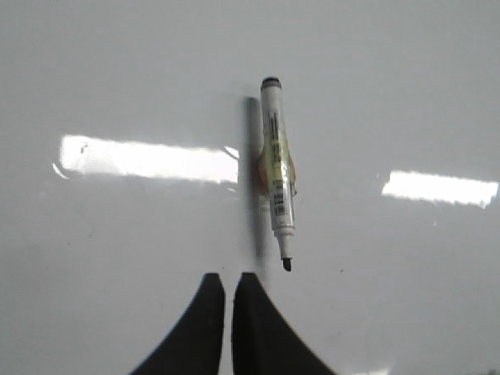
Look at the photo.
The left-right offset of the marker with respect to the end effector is 1.3 in to the right.
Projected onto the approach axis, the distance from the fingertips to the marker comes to 6.4 in.
